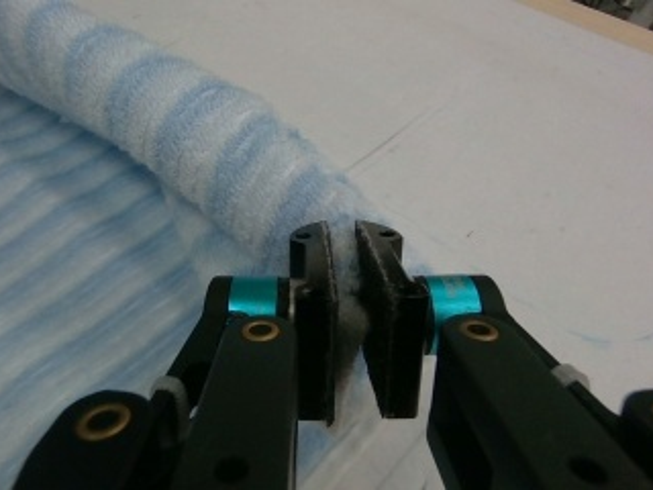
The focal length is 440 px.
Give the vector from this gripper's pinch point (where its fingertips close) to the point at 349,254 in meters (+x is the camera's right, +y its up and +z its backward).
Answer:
(0.005, 0.006, -0.002)

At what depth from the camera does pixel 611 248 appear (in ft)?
0.621

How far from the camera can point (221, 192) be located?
0.484 feet

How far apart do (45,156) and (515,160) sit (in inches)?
8.64

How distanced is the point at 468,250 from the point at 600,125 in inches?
4.54

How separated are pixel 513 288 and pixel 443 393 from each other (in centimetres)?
11.4

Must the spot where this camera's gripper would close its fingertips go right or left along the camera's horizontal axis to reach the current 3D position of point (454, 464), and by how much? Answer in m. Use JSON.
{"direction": "right", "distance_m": 0.019}

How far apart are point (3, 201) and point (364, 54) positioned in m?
0.199

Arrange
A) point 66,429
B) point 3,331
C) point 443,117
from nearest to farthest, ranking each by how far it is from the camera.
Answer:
point 66,429 → point 3,331 → point 443,117

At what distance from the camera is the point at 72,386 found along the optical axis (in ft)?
0.453

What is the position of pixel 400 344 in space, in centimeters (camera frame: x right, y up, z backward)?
(1.3, -1.8, -8.2)

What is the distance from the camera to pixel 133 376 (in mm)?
141

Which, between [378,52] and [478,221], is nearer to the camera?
[478,221]

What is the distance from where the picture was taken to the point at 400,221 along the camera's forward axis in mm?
189

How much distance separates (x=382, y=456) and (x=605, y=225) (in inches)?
5.44

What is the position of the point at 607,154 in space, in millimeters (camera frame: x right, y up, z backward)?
(134, 44, -222)

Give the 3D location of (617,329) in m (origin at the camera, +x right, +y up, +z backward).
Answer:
(0.105, -0.031, -0.168)

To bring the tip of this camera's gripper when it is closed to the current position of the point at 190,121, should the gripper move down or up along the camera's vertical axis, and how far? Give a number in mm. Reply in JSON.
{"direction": "up", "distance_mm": 53}

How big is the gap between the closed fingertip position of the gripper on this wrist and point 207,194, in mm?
64

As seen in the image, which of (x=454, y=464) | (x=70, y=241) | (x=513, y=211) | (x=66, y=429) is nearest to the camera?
(x=66, y=429)

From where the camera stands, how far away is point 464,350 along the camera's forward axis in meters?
0.068

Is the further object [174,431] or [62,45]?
[62,45]

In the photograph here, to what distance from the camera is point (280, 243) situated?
12.6 centimetres

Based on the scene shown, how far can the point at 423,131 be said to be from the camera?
22.2cm

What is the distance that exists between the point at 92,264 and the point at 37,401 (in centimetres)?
5.2

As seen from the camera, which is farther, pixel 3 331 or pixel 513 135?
pixel 513 135

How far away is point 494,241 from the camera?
187 mm
